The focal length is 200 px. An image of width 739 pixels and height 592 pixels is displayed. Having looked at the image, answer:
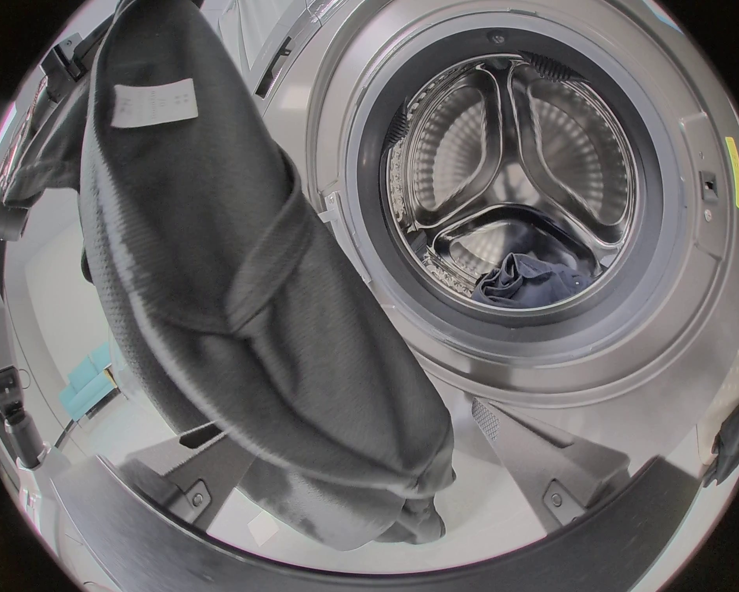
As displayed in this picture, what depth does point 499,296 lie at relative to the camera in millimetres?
276

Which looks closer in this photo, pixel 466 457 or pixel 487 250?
pixel 466 457

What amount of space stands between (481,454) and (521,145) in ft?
1.927

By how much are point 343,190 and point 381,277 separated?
12.1 centimetres

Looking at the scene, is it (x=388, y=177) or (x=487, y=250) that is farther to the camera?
(x=487, y=250)

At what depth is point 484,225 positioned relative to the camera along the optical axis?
399mm

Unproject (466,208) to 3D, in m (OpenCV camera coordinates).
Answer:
(0.214, -0.193, 0.404)

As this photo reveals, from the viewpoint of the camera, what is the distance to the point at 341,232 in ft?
0.906

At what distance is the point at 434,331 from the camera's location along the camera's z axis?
0.246 metres

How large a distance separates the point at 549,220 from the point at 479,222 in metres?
0.150

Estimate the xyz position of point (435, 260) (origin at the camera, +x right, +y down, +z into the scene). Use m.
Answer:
(0.175, -0.094, 0.520)

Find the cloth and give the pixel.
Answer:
[254,311]

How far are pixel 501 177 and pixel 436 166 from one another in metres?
0.153

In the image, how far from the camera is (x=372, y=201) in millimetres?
245

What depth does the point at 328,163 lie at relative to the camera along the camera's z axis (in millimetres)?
233

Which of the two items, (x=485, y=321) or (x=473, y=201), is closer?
(x=485, y=321)

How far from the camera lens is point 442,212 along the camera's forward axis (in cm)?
45.3

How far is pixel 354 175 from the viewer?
21.0cm
